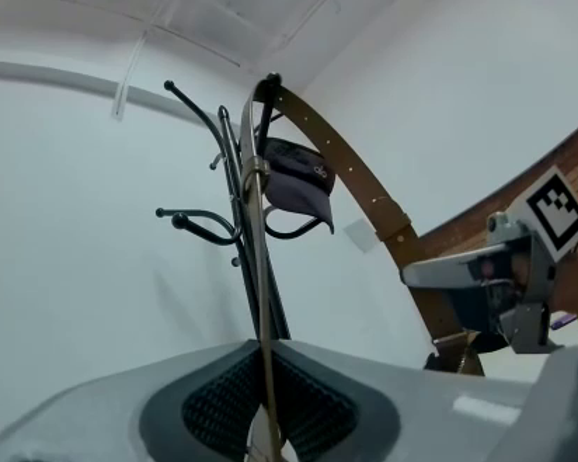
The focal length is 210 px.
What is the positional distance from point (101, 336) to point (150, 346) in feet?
0.359

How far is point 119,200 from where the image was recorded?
0.479 meters

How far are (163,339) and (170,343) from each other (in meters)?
0.019

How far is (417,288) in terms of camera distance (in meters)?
0.200

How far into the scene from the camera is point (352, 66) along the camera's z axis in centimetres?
171.5

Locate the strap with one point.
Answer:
(263,302)

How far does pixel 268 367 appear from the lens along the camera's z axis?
0.304ft

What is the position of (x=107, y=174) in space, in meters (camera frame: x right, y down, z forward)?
(-0.523, -0.172, 0.479)

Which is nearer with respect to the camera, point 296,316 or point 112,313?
point 112,313

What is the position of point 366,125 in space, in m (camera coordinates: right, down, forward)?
(0.619, -0.820, 1.546)

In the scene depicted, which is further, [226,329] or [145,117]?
[145,117]

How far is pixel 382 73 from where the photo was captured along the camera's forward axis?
1510 mm

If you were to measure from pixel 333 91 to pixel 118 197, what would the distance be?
2.020 meters

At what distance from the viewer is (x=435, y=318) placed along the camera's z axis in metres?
0.196

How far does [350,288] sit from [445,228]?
0.768 m

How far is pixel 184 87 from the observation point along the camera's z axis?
880mm

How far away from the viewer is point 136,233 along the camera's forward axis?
18.62 inches

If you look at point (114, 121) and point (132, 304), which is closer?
point (132, 304)
